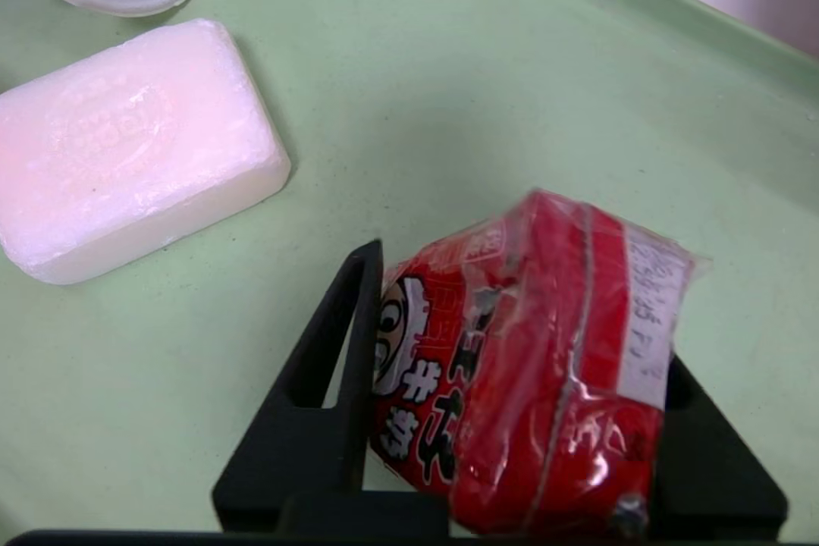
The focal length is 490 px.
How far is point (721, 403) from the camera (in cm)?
14.8
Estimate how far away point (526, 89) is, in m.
0.175
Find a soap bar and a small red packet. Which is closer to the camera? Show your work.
Soap bar: pixel (130, 150), depth ≈ 14.3 cm
Small red packet: pixel (565, 406), depth ≈ 7.2 cm
Depths: 7.2 < 14.3
Closer: small red packet
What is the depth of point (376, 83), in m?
0.178
